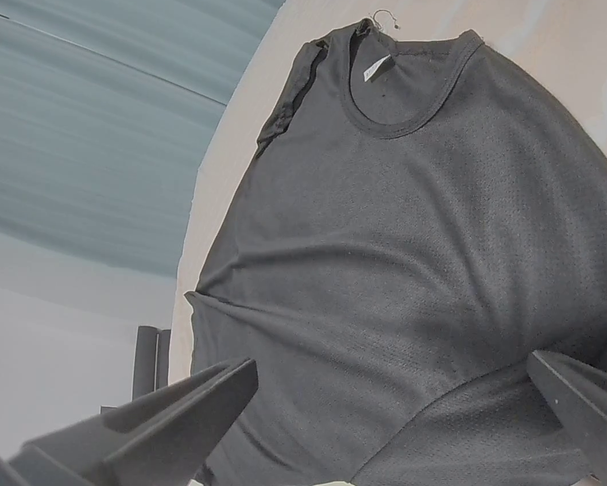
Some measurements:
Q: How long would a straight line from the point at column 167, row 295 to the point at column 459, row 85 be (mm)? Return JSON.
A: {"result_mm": 2852}
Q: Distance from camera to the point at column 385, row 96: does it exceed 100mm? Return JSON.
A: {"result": true}
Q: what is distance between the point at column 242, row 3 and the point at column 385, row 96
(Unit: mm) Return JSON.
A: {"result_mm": 1536}
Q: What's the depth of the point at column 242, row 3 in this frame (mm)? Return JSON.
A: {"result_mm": 1236}
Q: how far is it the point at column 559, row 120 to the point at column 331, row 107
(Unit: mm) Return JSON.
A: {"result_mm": 232}
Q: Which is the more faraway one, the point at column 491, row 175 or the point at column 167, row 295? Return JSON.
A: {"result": "point at column 167, row 295"}
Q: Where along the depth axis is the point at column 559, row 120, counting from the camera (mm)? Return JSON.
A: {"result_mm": 82}
